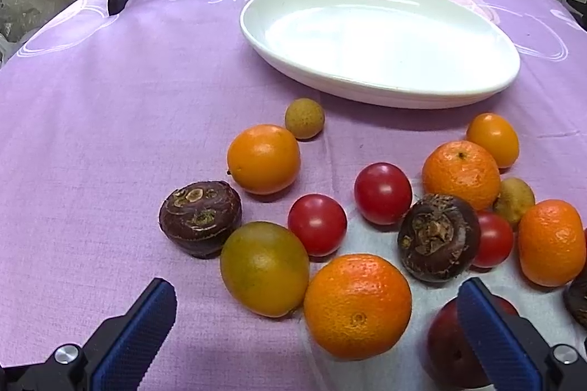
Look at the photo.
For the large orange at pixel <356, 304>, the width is 4.2 centimeters.
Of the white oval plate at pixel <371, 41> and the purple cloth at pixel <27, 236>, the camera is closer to the purple cloth.
